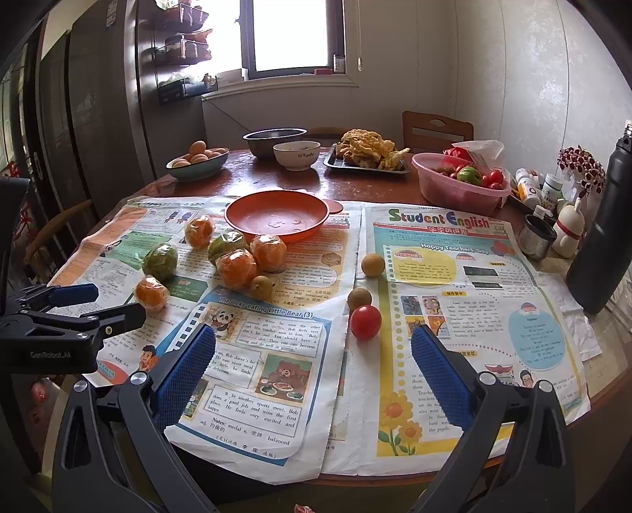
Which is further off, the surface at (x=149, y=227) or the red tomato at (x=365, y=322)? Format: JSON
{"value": "surface at (x=149, y=227)"}

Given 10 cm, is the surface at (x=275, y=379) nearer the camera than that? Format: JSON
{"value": false}

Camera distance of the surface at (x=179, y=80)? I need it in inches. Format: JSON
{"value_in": 27.5}

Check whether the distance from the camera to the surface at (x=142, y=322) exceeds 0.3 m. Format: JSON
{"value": false}

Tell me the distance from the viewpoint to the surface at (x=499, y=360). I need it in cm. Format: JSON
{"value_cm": 16.4}

